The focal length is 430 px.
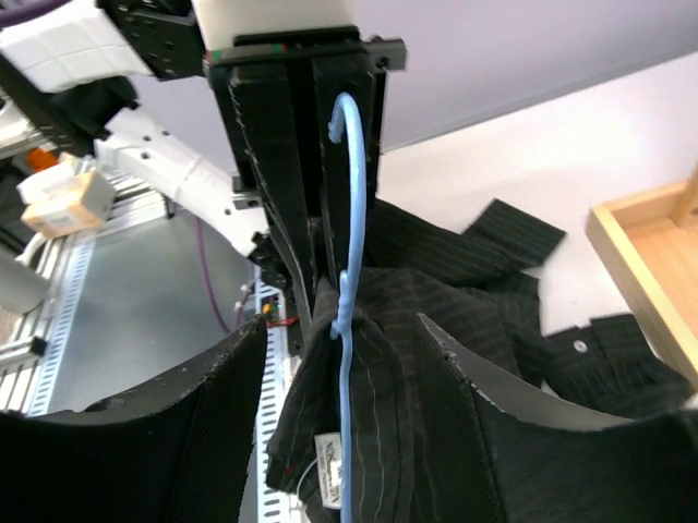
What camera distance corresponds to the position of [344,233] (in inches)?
7.30

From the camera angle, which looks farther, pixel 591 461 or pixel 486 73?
pixel 486 73

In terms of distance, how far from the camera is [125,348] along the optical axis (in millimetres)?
649

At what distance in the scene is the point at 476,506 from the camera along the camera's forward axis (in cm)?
8.1

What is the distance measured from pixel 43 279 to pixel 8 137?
579mm

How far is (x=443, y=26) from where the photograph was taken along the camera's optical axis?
64.6cm

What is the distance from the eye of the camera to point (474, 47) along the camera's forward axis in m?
0.679

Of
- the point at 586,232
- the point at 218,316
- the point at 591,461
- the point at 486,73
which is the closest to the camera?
the point at 591,461

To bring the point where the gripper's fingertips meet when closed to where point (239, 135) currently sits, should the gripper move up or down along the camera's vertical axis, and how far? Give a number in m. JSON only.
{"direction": "up", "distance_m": 0.076}

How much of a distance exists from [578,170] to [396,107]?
31.9 cm

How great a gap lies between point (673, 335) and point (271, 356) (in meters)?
0.449

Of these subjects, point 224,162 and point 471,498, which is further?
point 224,162

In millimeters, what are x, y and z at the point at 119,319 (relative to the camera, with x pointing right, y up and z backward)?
(-371, -88, -686)

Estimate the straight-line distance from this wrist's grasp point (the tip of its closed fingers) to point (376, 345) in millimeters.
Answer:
32

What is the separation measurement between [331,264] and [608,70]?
31.33 inches

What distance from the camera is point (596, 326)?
18.45 inches

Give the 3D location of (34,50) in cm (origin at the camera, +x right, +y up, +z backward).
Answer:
(-25.5, 17.4, -34.3)

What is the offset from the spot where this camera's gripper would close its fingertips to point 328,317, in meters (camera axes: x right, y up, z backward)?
(-0.004, -0.001, -0.022)

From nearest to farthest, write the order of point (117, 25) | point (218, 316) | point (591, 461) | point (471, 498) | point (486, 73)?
point (591, 461) < point (471, 498) < point (117, 25) < point (218, 316) < point (486, 73)

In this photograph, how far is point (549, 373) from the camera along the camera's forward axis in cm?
45.5

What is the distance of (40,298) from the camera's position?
0.759 m

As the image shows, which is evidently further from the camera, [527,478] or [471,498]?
[471,498]

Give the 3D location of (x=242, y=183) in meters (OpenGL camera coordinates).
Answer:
(-0.057, 0.043, -0.227)

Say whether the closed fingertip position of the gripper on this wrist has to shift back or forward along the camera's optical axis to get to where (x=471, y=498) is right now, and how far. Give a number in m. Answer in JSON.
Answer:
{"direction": "back", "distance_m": 0.066}

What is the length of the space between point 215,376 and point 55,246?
941mm

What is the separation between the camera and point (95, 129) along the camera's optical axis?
42.5 centimetres

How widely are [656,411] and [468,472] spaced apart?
39.1 cm
